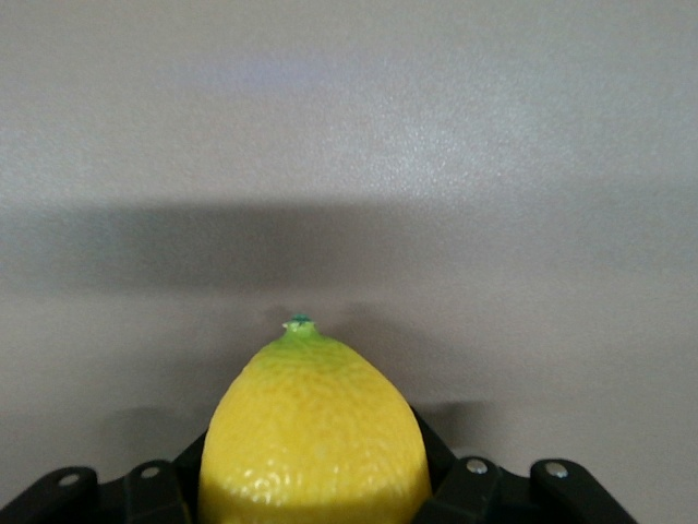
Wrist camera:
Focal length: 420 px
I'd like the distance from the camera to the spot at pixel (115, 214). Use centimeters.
around 13.5cm

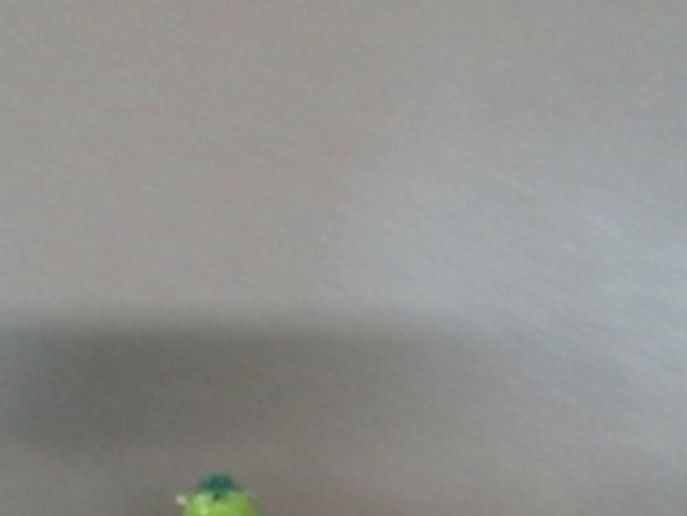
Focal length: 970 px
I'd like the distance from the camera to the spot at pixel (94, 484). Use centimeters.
around 23.1cm

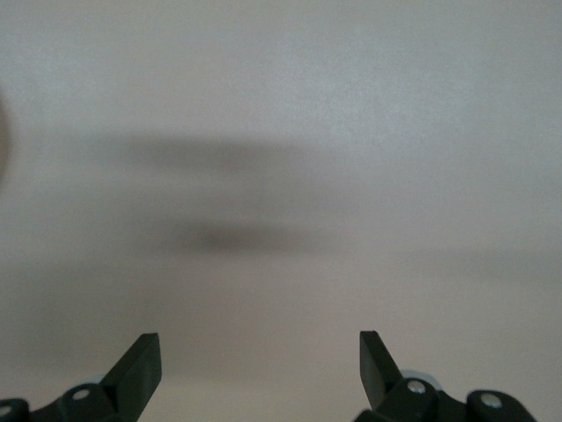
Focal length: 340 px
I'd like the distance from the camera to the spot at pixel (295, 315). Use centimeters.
around 38.3cm

